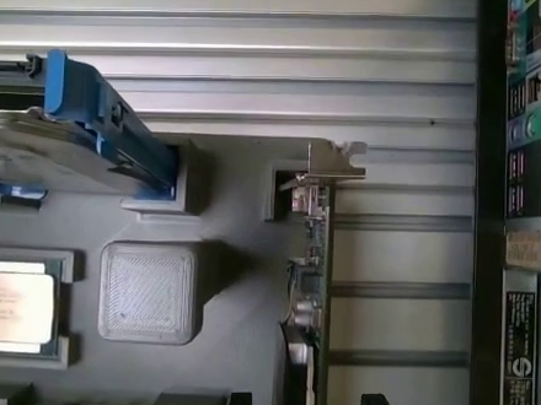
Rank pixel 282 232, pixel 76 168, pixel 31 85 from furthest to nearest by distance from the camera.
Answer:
1. pixel 282 232
2. pixel 76 168
3. pixel 31 85

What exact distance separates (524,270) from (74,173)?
0.226 meters

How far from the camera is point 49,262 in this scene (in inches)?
10.55

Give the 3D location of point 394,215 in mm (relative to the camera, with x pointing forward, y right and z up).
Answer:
(285, 73, -8)

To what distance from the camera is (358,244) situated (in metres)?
0.284

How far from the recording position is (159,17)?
296 millimetres

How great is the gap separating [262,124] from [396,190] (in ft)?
0.290

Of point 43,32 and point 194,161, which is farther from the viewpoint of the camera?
point 43,32

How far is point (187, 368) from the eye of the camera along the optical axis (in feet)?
0.893

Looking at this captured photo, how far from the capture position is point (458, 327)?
27.9cm

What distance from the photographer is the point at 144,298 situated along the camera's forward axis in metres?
0.136

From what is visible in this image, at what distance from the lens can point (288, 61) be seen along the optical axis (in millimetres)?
293

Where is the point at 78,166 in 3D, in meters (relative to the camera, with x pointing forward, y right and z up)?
(0.188, -0.075, 0.014)

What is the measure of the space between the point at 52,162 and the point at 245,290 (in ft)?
0.431

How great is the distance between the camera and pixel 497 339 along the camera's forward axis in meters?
0.258

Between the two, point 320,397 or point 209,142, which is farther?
point 209,142

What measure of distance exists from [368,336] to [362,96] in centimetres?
14.2

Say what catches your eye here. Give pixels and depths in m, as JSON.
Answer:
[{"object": "grey holder tray", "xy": [232, 227], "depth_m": 0.279}, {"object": "square silver-topped chip", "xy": [15, 304], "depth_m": 0.261}, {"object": "gpu", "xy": [308, 290], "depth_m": 0.206}]
